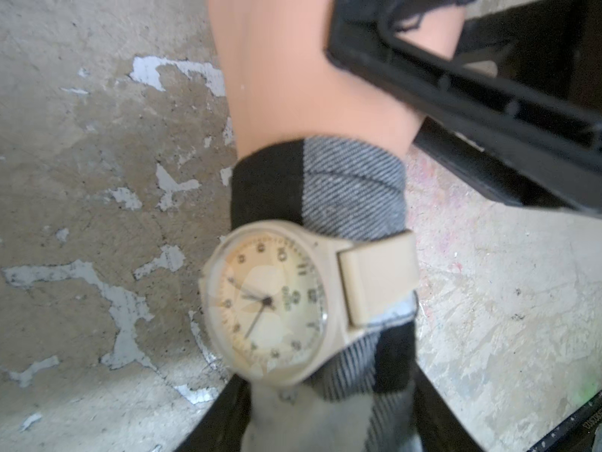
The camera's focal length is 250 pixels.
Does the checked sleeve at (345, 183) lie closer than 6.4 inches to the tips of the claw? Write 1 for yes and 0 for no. 1
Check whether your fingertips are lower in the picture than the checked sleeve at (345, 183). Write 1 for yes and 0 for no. 1
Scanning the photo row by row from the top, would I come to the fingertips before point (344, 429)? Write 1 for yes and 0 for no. 1
